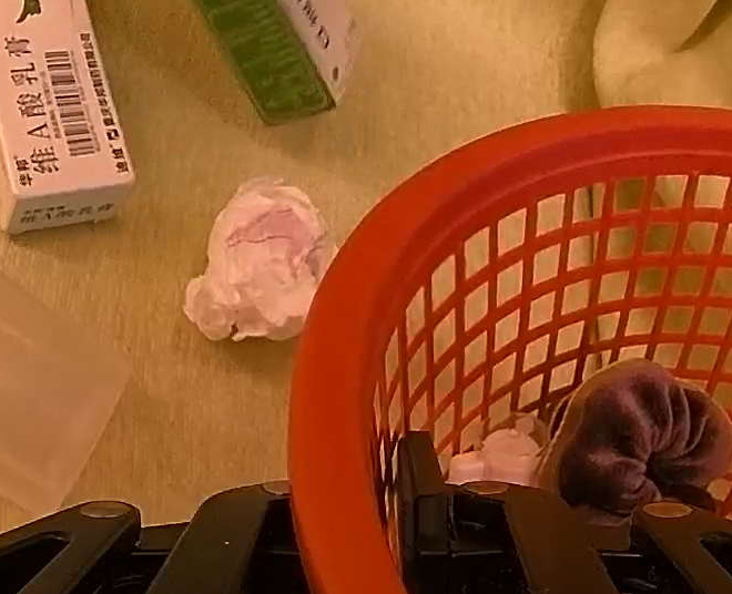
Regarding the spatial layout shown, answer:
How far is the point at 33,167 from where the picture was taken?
0.657ft

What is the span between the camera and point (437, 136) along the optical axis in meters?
0.298

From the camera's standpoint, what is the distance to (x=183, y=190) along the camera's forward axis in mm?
240

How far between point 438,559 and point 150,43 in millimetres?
216

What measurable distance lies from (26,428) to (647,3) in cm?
33.2

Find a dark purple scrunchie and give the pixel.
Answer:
(648, 439)

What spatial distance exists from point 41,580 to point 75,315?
0.483 feet

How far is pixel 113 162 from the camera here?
0.212 meters

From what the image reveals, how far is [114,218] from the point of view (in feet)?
0.740

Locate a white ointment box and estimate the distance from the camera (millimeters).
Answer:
(38,51), 211 millimeters

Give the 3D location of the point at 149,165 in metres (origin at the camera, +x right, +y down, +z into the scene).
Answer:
(-0.064, -0.038, 0.237)

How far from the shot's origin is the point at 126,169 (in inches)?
8.38

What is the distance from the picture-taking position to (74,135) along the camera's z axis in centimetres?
20.9

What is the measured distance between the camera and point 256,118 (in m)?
0.263

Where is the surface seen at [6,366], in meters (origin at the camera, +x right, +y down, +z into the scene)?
(-0.091, 0.018, 0.196)
